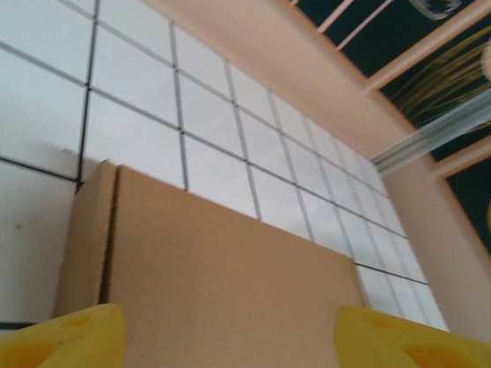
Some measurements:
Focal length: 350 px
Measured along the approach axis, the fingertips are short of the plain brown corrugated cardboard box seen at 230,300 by 10.0 cm.
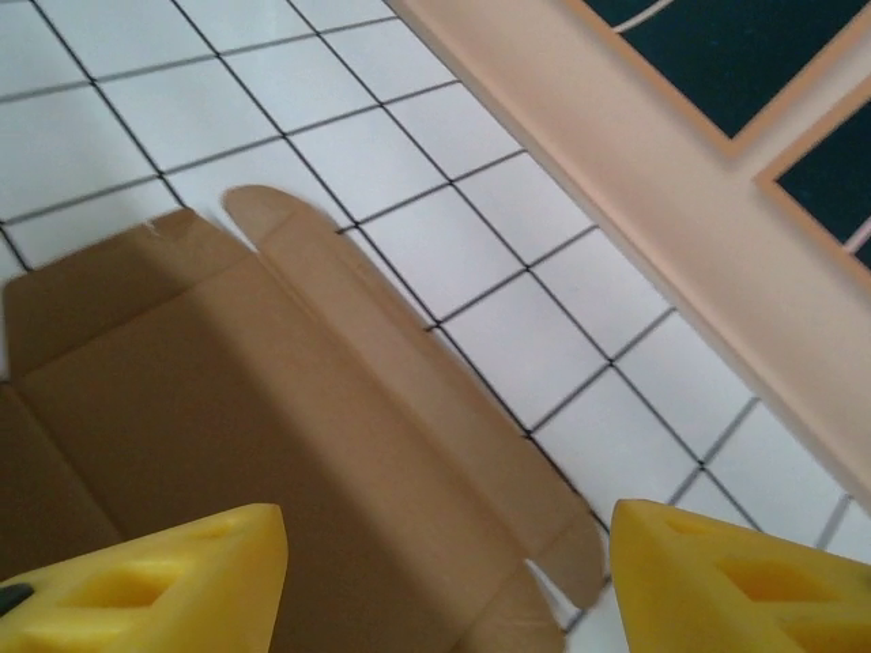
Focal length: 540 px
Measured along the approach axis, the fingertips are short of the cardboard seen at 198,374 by 20.6 cm.
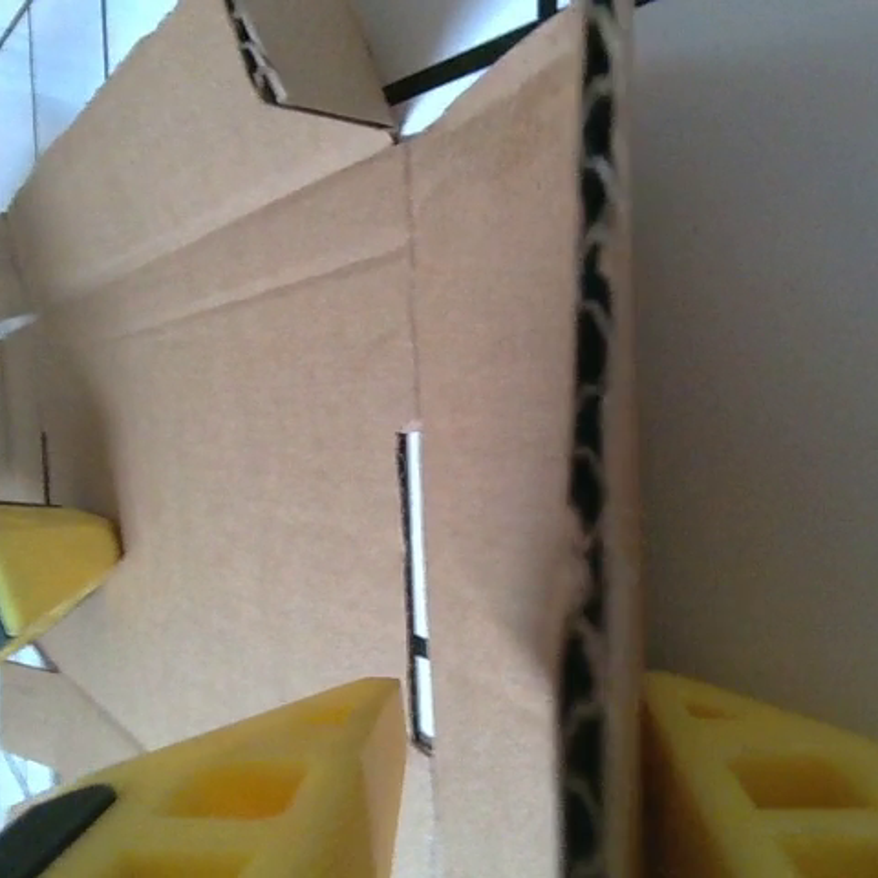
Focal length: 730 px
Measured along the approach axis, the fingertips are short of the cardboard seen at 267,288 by 8.7 cm.
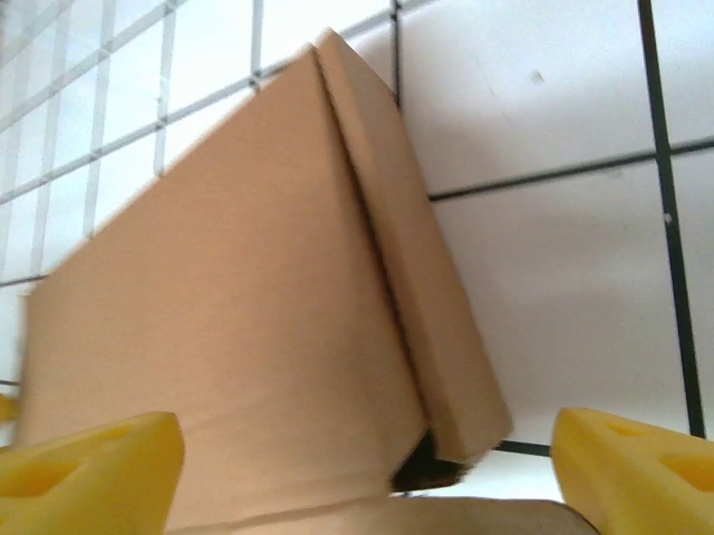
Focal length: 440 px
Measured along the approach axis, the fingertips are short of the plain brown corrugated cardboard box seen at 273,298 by 6.8 cm.
